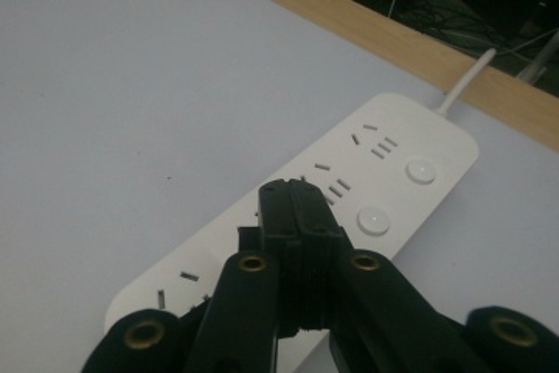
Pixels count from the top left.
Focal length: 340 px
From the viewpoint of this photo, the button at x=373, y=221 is 15 cm away.
